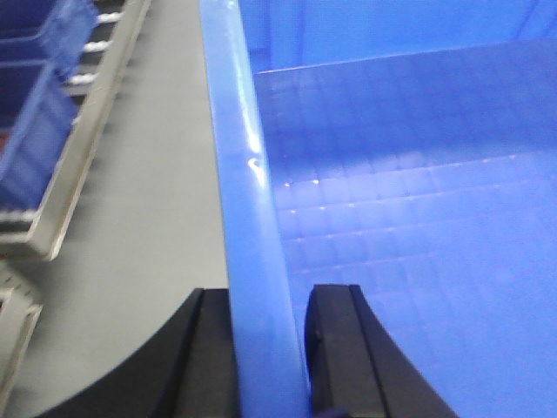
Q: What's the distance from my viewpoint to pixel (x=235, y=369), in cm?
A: ~8.5 cm
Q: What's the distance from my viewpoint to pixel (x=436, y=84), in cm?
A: ~42.9 cm
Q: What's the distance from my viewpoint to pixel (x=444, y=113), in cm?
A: ~38.0 cm
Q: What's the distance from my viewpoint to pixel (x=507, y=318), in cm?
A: ~25.5 cm
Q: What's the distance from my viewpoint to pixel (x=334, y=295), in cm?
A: ~10.2 cm
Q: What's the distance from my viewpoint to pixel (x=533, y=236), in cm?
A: ~29.6 cm
